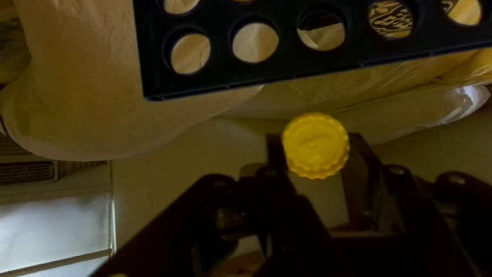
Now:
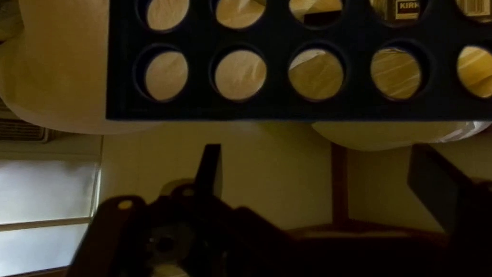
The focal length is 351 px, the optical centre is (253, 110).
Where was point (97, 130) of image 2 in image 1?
[111, 153]
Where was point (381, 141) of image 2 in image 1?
[384, 131]
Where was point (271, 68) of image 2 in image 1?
[282, 30]
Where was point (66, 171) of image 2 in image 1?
[79, 207]
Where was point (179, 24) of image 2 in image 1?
[196, 5]
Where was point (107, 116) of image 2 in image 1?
[144, 95]
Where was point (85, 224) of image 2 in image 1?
[105, 256]
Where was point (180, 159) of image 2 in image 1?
[190, 179]
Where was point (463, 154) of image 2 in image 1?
[465, 132]
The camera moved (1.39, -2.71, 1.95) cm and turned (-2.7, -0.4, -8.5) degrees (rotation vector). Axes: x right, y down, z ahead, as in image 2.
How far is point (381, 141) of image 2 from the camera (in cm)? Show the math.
Match in image 1: (384, 131)
Lens distortion: small
Without the rotation = (384, 131) rotated by (2.7, 0.4, 8.5) degrees = (383, 134)
Shift in y = 134 - 141 = -7 px, too small to triangulate
Estimated depth ≈ 139.2 cm
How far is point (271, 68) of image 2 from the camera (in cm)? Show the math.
Match in image 1: (282, 30)
Lens distortion: small
Without the rotation = (282, 30) rotated by (2.7, 0.4, 8.5) degrees = (298, 18)
Shift in y = 18 - 68 = -50 px
Pixels from centre = 18 - 110 = -92 px
Depth = (focal length × move down - pixels from centre × move ahead) / shift = (351 × (-2.71) - (-92) × 1.95) / (-50) = (-951.21 - (-179.4)) / (-50) = -771.81 / (-50) = 15.4 cm
